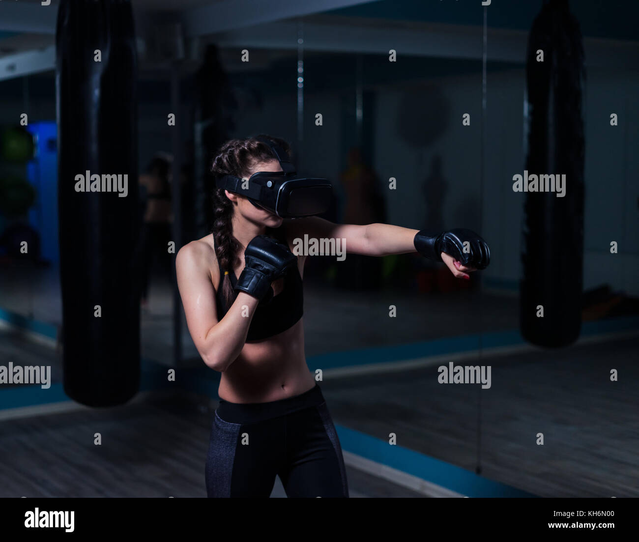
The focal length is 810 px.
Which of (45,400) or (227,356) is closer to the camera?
(227,356)

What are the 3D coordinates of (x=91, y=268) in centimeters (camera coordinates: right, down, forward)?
(-85, -1, 302)

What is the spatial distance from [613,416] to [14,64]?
3696 mm

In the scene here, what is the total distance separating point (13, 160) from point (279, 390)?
336 centimetres

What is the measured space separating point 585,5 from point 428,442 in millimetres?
1976

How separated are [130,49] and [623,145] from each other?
1.82 metres

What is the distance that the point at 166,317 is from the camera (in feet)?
17.6

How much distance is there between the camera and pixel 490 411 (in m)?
3.59

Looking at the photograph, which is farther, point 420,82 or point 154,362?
point 154,362

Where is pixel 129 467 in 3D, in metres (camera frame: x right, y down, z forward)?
(-0.87, 0.90, 3.72)

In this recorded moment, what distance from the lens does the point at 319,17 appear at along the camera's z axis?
4.49 meters

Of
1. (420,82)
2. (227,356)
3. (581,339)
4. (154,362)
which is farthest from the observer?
(154,362)

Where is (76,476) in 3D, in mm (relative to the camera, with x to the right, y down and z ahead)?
(-1081, 914, 3609)

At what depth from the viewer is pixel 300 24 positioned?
15.0ft

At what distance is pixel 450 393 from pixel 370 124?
5.37 feet

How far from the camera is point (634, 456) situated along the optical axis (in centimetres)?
283

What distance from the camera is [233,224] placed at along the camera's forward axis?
193 centimetres

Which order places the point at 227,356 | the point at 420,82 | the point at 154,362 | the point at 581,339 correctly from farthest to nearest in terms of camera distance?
the point at 154,362 > the point at 420,82 > the point at 581,339 > the point at 227,356

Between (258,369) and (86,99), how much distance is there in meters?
1.49

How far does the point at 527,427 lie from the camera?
11.1 feet

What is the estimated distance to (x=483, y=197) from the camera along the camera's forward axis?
152 inches

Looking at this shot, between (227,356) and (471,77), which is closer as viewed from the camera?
(227,356)

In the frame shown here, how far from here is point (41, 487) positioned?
3.46m
